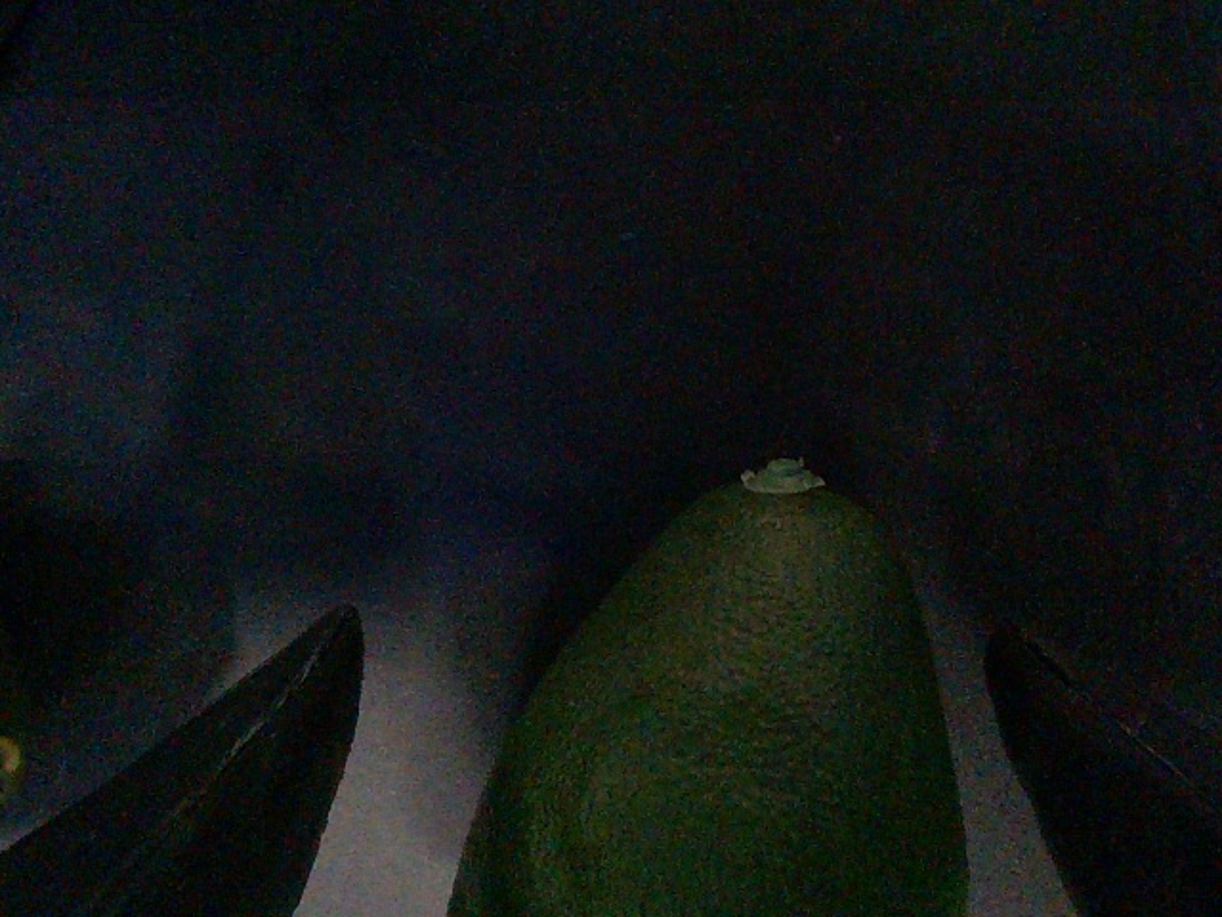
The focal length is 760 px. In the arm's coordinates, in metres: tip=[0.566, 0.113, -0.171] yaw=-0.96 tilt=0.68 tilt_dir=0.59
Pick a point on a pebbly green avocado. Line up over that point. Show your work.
Pebbly green avocado: pixel (736, 726)
Going straight down, the gripper lands at: (671, 638)
Offset right in the image ~ 0.003 m
Offset up in the image ~ -0.006 m
Image right, in the arm's axes = (cos(yaw), sin(yaw)) = (cos(-0.96), sin(-0.96)) = (0.574, -0.819)
Image up, in the arm's axes = (-sin(yaw), cos(yaw)) = (0.819, 0.574)
Move = offset right * image right + offset up * image up = 0.003 * (0.574, -0.819) + (-0.006) * (0.819, 0.574) = (-0.003, -0.006) m
Goal = tip + move = (0.566, 0.113) + (-0.003, -0.006) = (0.563, 0.107) m
Distance to move = sqrt((-0.003)**2 + (-0.006)**2) = 0.007 m
Already lined up (within 0.02 m)? 0.007 < 0.02, so yes
